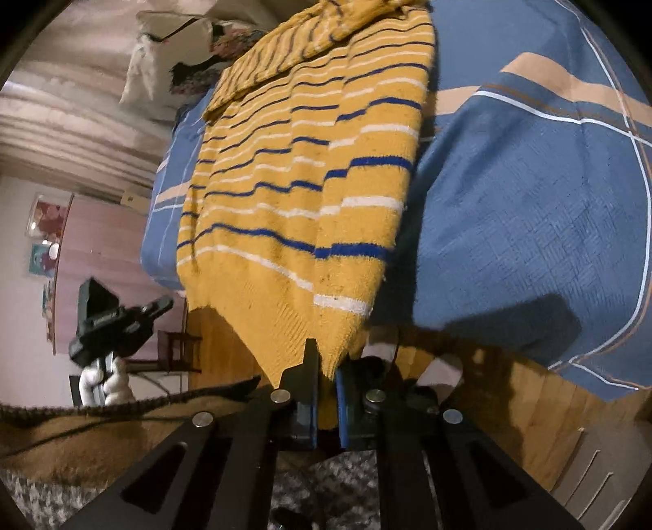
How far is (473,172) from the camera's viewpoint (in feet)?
0.301

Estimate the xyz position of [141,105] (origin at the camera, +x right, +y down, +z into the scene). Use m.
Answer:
(-0.528, -0.511, 0.451)

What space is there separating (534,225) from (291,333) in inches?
5.37

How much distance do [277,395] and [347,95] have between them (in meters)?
0.178

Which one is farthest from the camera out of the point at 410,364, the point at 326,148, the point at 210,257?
the point at 410,364

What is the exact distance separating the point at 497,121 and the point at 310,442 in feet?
0.503

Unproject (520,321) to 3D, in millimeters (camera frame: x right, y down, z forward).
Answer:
(82, 17, 78)

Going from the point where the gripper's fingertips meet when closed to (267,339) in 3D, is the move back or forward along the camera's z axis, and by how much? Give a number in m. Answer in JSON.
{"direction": "forward", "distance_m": 0.028}

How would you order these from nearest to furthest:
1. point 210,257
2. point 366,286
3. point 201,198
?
1. point 366,286
2. point 210,257
3. point 201,198

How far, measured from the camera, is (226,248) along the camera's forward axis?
0.652ft

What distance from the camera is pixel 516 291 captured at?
7.8cm

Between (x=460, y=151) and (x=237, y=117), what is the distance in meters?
0.289

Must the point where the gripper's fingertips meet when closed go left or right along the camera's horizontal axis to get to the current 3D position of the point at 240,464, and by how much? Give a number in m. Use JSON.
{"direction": "left", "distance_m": 0.022}

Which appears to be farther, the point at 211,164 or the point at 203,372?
the point at 203,372

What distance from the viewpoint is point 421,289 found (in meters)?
0.114

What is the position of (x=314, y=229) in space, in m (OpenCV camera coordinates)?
(-0.004, -0.031, 0.151)

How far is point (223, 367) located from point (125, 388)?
1.381 m

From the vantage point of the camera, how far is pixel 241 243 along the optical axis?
0.615ft

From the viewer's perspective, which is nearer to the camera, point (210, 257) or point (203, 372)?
point (210, 257)

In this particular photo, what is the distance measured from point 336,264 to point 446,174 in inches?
2.70

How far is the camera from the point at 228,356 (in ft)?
4.884

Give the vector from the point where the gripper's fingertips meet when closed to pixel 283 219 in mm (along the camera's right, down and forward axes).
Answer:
(-27, -78, 39)

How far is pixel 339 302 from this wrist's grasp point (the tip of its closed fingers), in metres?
0.035

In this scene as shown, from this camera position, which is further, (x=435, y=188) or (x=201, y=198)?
(x=201, y=198)

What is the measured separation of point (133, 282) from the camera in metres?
1.474

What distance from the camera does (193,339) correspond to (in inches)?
69.85

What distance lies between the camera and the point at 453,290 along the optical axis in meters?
0.102
